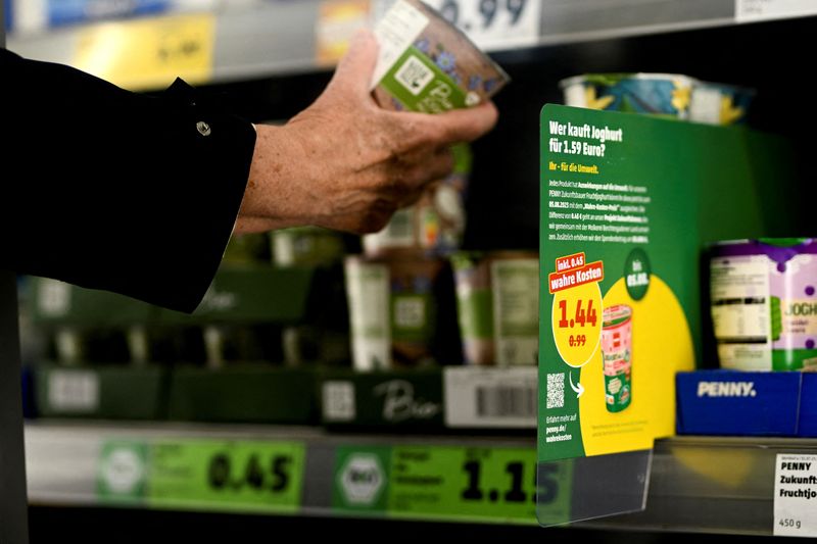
Can you see whether the green shelf label at pixel (x=448, y=483) or the green promotional sign at pixel (x=633, y=264) is farther from the camera?
1) the green shelf label
2) the green promotional sign
1)
hey which is further back, the spot at (x=210, y=309) or the spot at (x=409, y=31)
1) the spot at (x=409, y=31)
2) the spot at (x=210, y=309)
2)
Straight-line distance, the green promotional sign at pixel (x=633, y=264) to the green shelf label at pixel (x=448, y=483)?
1) 0.2 m
2) 0.3 m
2)
What is the depth value of the spot at (x=450, y=432)?
1) 0.3 m
2) 0.8 m
3) 1.3 m
4) 0.5 m
3)
does the spot at (x=374, y=446) exceed 3 m in distance from the camera
1) Yes
2) No
2)
how far is it the spot at (x=450, y=432) to the spot at (x=409, y=31)
1) 0.1 m
2) 0.2 m
3) 0.3 m
3)
